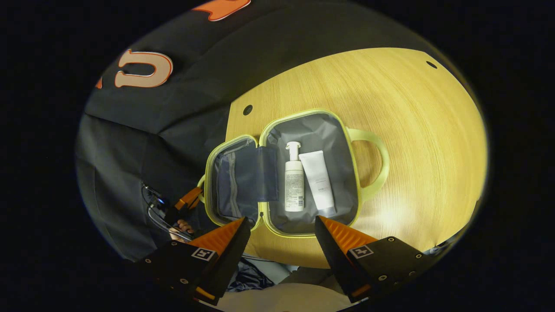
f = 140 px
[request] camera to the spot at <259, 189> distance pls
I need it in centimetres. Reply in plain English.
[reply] Seen from the camera, the spot at <259, 189> lies at a depth of 32.0 cm.
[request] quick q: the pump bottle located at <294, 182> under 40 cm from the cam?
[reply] yes
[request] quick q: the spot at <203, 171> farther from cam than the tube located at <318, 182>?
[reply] yes
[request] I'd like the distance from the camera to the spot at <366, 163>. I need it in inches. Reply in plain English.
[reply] Seen from the camera, the spot at <366, 163> lies at a depth of 10.5 in.
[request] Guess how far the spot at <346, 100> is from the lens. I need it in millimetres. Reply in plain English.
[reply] Looking through the camera, the spot at <346, 100> is about 319 mm away.
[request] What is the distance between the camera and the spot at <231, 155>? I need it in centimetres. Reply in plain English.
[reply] In this image, the depth of the spot at <231, 155> is roughly 46.3 cm.
